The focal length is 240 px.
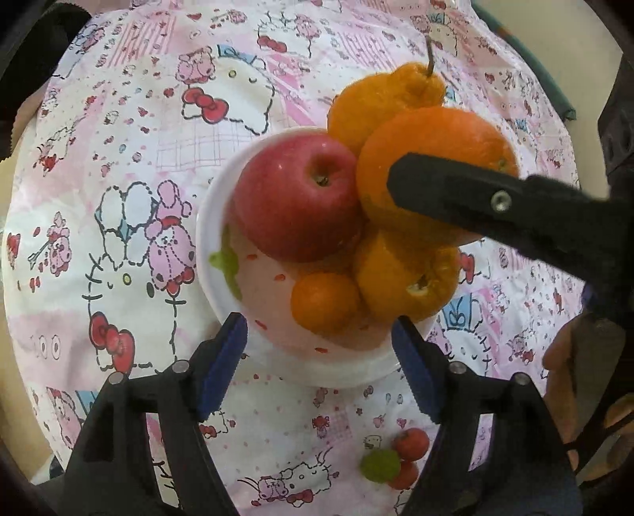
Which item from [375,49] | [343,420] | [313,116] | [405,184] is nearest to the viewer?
[405,184]

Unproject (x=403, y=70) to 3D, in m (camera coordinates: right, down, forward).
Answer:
(0.052, -0.113, 0.112)

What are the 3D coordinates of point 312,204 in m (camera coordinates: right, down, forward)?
(-0.003, -0.025, 0.121)

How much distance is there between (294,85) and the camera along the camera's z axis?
214 mm

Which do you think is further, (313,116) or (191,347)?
(313,116)

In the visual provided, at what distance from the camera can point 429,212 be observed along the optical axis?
0.218 ft

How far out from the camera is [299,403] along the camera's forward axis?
15.0 centimetres

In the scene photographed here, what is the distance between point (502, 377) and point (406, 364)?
0.869ft

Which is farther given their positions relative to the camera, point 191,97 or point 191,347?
point 191,97

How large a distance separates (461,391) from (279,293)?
0.436ft

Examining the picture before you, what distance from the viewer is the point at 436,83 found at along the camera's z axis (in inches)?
4.42

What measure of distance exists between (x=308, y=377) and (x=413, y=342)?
0.074m

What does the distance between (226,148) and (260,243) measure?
0.096 metres

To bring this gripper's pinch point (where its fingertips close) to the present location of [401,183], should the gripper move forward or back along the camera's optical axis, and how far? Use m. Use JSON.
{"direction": "back", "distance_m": 0.059}

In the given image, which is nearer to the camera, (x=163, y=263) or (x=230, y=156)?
(x=163, y=263)

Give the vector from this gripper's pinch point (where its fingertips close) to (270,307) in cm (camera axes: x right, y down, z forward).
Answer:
(-3.2, 0.2, 3.1)

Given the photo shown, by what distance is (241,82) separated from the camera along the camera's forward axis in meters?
0.189

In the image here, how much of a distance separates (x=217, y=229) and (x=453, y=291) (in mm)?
161

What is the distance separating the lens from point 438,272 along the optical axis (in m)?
0.138

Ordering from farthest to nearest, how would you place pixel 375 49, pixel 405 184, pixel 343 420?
pixel 375 49
pixel 343 420
pixel 405 184

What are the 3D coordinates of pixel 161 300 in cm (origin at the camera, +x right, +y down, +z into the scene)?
(-10.2, 3.0, 13.3)

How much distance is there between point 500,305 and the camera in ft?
0.786

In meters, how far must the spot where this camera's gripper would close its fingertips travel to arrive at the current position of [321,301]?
0.011

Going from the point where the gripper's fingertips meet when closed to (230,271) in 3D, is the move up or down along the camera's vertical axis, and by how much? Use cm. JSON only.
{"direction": "up", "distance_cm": 2.4}

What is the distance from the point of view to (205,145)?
16.9 cm

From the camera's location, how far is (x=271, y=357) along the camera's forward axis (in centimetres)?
13.3

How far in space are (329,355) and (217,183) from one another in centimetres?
13.8
